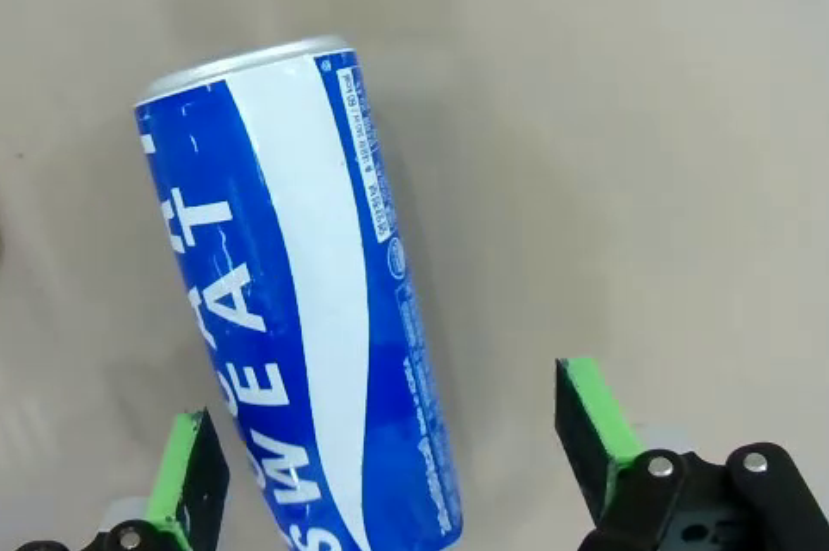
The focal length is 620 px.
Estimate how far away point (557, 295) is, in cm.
18.4
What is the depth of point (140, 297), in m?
0.174
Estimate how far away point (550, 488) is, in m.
0.197
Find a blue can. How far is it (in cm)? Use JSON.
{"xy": [259, 140], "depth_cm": 11.8}
